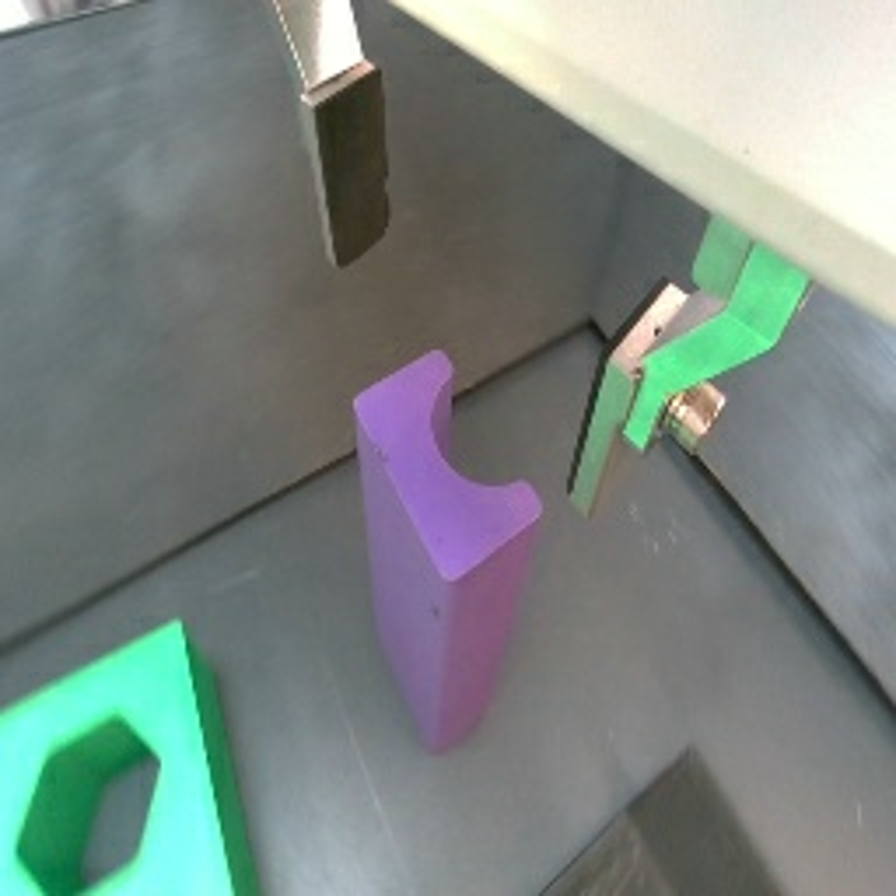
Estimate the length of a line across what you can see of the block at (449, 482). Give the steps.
Physical size ≈ 15.2 cm
Opposite edges: (436, 351), (475, 727)
Size in the image = √((475 − 436)² + (727 − 351)²) = 378 px
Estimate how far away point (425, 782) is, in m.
0.266
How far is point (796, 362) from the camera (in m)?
0.322
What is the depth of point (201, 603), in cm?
30.4
